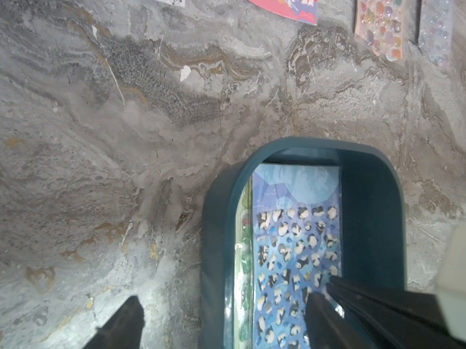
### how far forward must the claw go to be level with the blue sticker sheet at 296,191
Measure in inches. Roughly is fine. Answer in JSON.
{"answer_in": 4}

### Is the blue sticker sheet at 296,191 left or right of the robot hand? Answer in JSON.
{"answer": "right"}

